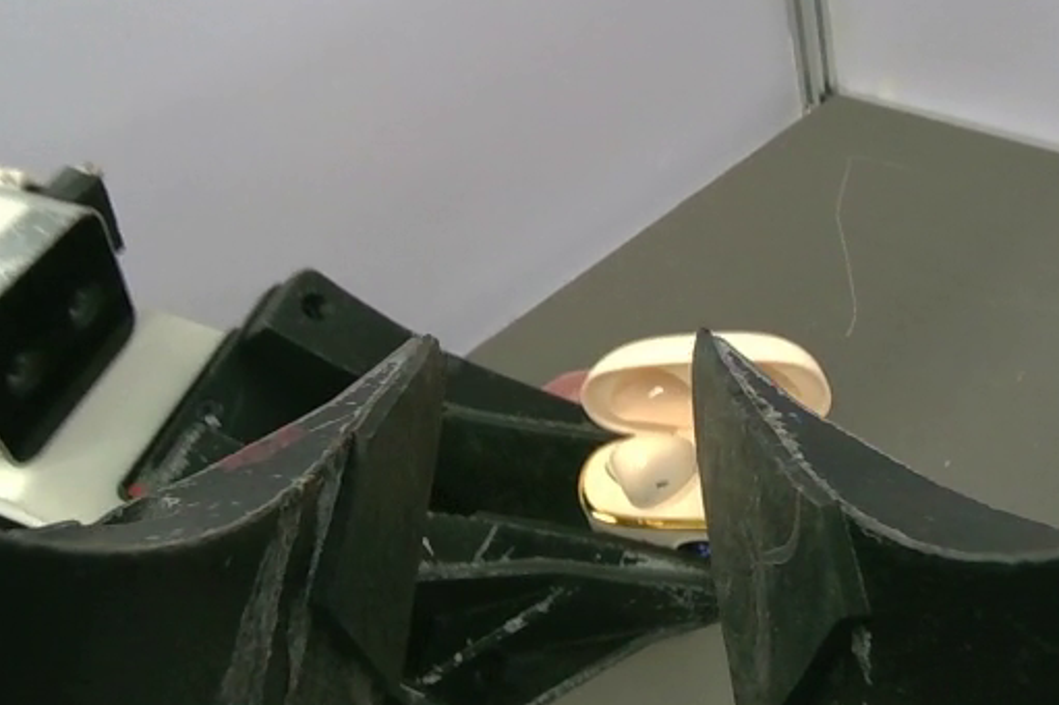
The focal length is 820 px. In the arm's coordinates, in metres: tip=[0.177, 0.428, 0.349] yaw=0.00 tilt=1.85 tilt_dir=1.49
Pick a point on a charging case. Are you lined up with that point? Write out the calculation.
Charging case: at (637, 388)
Going straight down, the gripper lands at: (614, 484)
Offset right in the image: about 0.008 m
Offset up in the image: about 0.019 m
Image right, in the arm's axes = (cos(yaw), sin(yaw)) = (cos(0.00), sin(0.00)) = (1.000, 0.000)
Image up, in the arm's axes = (-sin(yaw), cos(yaw)) = (0.000, 1.000)
Move = offset right * image right + offset up * image up = 0.008 * (1.000, 0.000) + 0.019 * (0.000, 1.000) = (0.008, 0.019) m
Target = tip + move = (0.177, 0.428) + (0.008, 0.019) = (0.185, 0.447) m
Distance to move = sqrt(0.008^2 + 0.019^2) = 0.021 m
Lined up (within 0.02 m)? 0.021 >= 0.02, so no
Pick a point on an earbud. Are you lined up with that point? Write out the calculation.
Earbud: at (651, 465)
Going straight down, the gripper lands at: (614, 484)
Offset right in the image: about 0.009 m
Offset up in the image: about 0.001 m
Image right, in the arm's axes = (cos(yaw), sin(yaw)) = (cos(0.00), sin(0.00)) = (1.000, 0.000)
Image up, in the arm's axes = (-sin(yaw), cos(yaw)) = (0.000, 1.000)
Move = offset right * image right + offset up * image up = 0.009 * (1.000, 0.000) + 0.001 * (0.000, 1.000) = (0.009, 0.001) m
Target = tip + move = (0.177, 0.428) + (0.009, 0.001) = (0.186, 0.429) m
Distance to move = sqrt(0.009^2 + 0.001^2) = 0.009 m
Lined up (within 0.02 m)? 0.009 < 0.02, so yes
